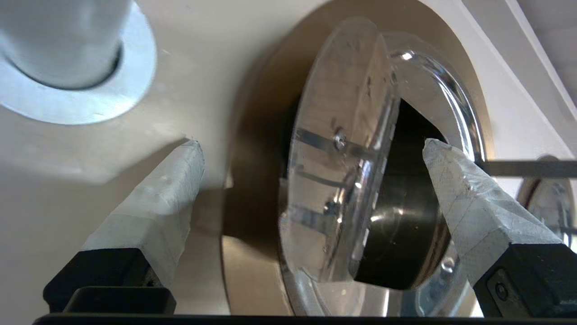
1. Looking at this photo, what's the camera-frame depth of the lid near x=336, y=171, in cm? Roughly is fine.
14
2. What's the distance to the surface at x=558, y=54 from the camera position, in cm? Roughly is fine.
35
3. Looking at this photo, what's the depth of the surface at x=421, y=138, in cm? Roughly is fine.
23
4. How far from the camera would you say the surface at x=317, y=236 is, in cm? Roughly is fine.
13
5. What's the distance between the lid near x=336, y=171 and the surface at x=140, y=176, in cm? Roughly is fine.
9
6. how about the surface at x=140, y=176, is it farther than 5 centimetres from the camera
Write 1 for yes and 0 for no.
1
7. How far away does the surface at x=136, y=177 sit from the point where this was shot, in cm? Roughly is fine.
12
